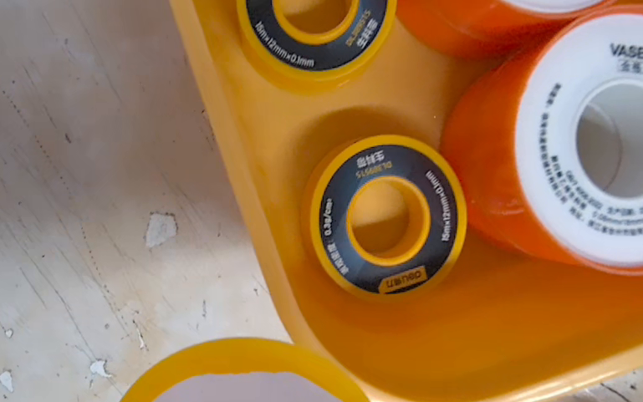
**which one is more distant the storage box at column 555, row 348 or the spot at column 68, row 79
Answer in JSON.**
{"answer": "spot at column 68, row 79"}

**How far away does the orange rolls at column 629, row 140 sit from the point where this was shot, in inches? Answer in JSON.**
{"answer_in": 7.3}

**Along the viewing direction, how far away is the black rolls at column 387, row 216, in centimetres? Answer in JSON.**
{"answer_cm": 20.9}

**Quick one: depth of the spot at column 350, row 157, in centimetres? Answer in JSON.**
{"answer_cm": 19.1}

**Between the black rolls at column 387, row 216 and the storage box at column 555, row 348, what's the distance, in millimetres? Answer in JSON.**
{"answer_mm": 67}

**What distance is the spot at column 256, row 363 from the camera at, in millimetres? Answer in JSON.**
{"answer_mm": 96}

